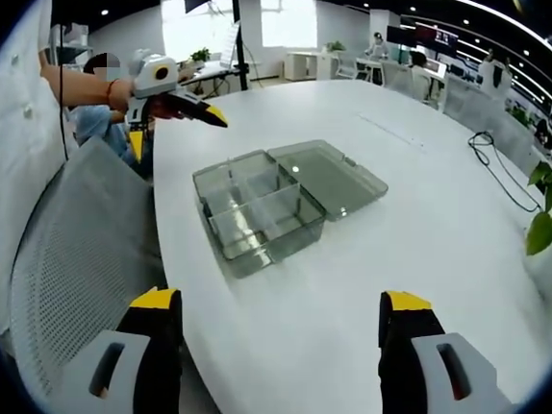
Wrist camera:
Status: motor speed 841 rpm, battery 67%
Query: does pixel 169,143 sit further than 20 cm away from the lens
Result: Yes.
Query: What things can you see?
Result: Divided plastic box, white table, chairs, grippers, black cable, plants
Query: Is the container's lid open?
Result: Yes, it's open
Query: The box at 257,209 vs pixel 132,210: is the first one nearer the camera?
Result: Yes.
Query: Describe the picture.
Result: An open, see-through compartment case sits on a white table in a busy office, with gripper jaws at the bottom and a person holding another gripper at the left.
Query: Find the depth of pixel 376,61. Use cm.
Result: 268.7 cm.
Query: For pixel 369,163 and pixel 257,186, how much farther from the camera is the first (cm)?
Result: 7.2 cm.
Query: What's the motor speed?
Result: The motor speed is 841 rpm.
